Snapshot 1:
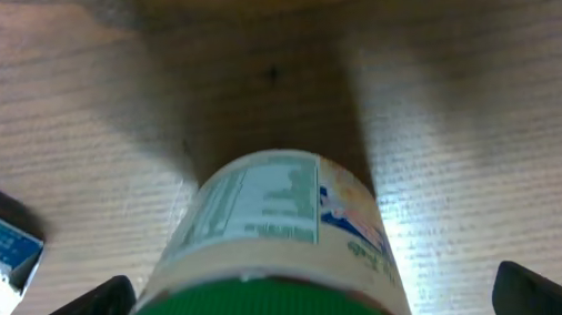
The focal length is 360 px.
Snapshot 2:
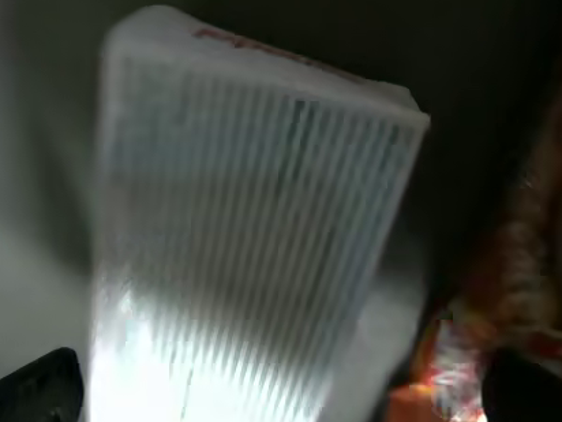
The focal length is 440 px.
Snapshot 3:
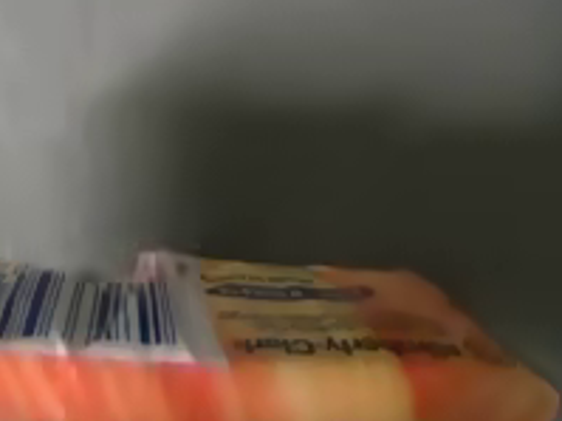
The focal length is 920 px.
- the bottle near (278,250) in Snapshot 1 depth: 7cm
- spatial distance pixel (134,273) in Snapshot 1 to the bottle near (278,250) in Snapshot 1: 10cm
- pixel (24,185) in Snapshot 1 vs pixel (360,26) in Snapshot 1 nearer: Pixel (360,26) in Snapshot 1
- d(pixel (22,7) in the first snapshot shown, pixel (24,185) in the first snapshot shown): 6cm
